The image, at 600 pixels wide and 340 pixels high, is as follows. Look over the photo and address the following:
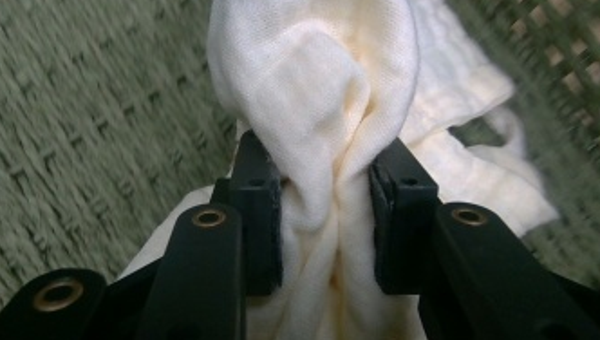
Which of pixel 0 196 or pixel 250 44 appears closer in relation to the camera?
pixel 250 44

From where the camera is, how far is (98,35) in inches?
5.47

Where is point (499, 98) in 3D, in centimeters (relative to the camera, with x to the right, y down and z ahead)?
(7.5, -2.7, 15.0)

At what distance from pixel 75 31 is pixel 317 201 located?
113 mm

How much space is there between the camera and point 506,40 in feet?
0.505

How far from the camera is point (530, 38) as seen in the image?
5.87 inches

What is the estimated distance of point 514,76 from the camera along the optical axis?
155 mm

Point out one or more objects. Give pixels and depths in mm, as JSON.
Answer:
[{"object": "cloth", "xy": [324, 127], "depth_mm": 91}]

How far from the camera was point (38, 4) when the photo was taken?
13.7 centimetres

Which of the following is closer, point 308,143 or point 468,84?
point 308,143

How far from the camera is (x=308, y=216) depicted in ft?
0.299

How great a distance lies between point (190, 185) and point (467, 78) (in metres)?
0.105

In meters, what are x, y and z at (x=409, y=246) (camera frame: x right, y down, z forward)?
(0.023, 0.016, 0.083)

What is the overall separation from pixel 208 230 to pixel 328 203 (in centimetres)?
3.2

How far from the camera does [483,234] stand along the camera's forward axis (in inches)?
2.78

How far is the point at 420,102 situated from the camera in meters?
0.127

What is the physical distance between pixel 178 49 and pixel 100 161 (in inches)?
1.93
